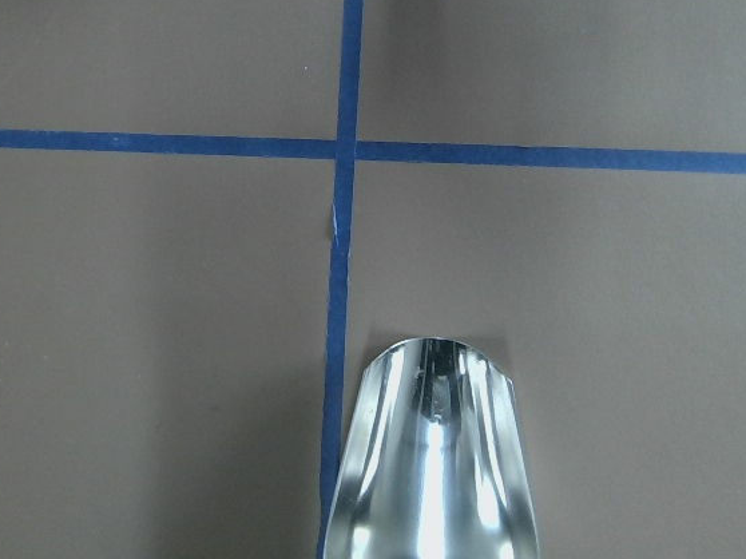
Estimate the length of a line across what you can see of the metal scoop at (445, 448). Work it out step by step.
True span ≈ 8.6 cm
Opposite edges: (345, 448), (522, 448)
Apparent span = 522 - 345 = 177 px
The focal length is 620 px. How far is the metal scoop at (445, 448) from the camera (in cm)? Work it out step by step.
Distance from the camera = focal length · true span / apparent span = 620 · 8.6 / 177 = 30.1 cm
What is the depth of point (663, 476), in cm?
31.2
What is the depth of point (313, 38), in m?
0.33
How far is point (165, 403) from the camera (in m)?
0.33
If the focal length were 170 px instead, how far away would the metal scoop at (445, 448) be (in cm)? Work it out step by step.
Distance from the camera = focal length · true span / apparent span = 170 · 8.6 / 177 = 8.3 cm
